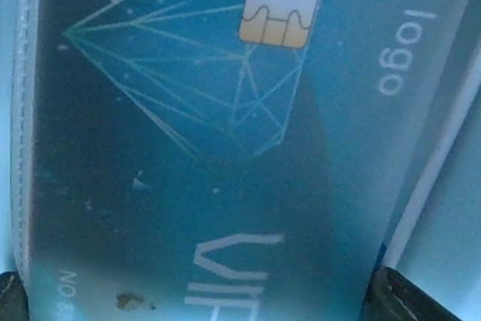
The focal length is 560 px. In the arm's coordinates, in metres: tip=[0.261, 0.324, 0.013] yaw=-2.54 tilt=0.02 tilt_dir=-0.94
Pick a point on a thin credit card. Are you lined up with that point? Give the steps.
Thin credit card: pixel (242, 53)
Where the gripper would land: (196, 299)
Offset right in the image ~ 0.006 m
Offset up in the image ~ 0.048 m
Image right, in the arm's axes = (cos(yaw), sin(yaw)) = (cos(-2.54), sin(-2.54)) = (-0.824, -0.566)
Image up, in the arm's axes = (-sin(yaw), cos(yaw)) = (0.566, -0.824)
Move = offset right * image right + offset up * image up = 0.006 * (-0.824, -0.566) + 0.048 * (0.566, -0.824) = (0.022, -0.043) m
Target = tip + move = (0.261, 0.324) + (0.022, -0.043) = (0.283, 0.281) m
Length of the move = sqrt(0.022**2 + (-0.043)**2) = 0.048 m
Lined up (within 0.02 m)? 0.048 >= 0.02, so no
